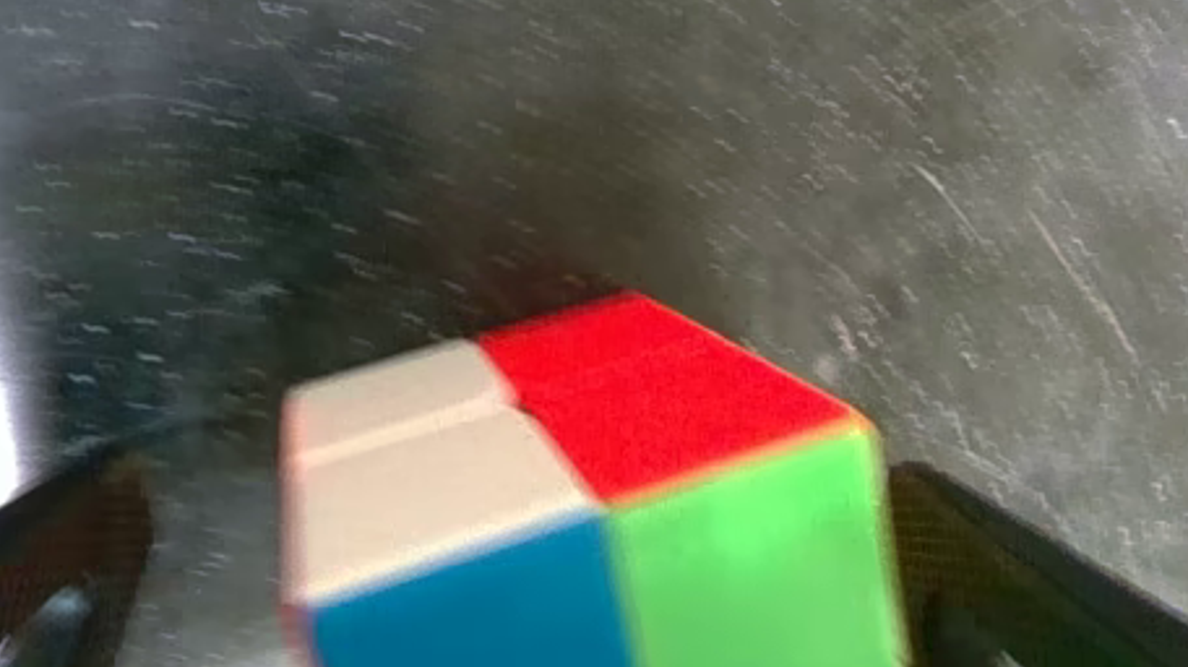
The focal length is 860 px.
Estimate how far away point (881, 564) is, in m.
0.078
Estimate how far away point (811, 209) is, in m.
0.130
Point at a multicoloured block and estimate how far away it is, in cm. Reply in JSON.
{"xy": [587, 498], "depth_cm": 7.4}
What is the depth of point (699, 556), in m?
0.074
